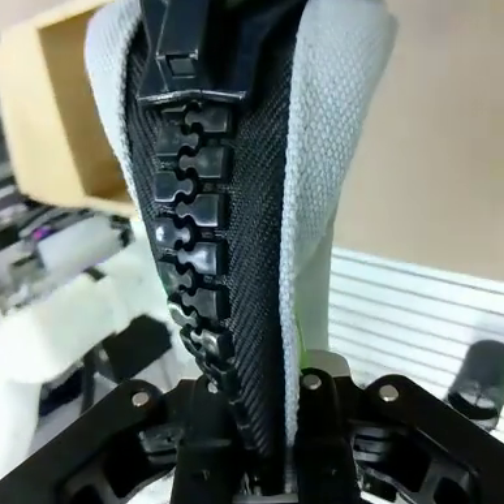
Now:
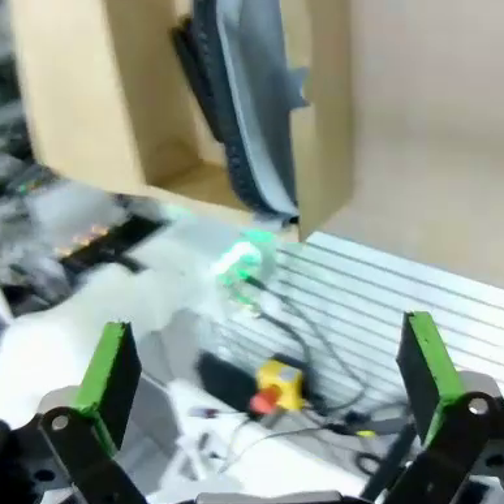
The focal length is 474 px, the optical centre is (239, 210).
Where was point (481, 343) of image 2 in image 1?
[400, 330]
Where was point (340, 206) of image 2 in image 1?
hidden
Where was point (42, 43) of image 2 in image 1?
[12, 94]
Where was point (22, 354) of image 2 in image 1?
[2, 344]
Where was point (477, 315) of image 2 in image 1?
[391, 303]
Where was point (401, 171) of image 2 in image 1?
hidden
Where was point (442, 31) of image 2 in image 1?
hidden
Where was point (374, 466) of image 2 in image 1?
hidden
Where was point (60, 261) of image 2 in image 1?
hidden
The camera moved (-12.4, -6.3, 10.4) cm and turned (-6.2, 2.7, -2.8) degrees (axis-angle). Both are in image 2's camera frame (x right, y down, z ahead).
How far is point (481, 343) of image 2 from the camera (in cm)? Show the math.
Match in image 1: (400, 330)
Lens distortion: too large to triangulate
Depth by eye ≈ 54.1 cm
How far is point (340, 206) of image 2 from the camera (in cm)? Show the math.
Match in image 1: hidden, so can't triangulate
Depth by eye ≈ 39.5 cm
